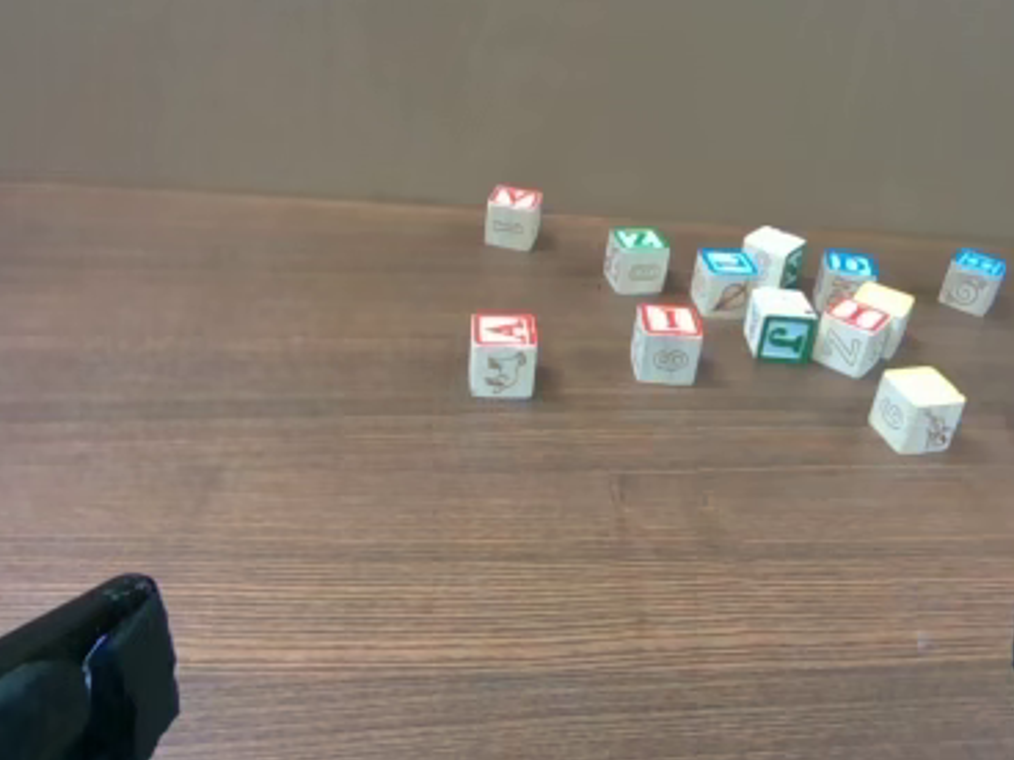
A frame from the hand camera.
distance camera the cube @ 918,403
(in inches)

16.5 in

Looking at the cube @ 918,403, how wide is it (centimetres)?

4.0 cm

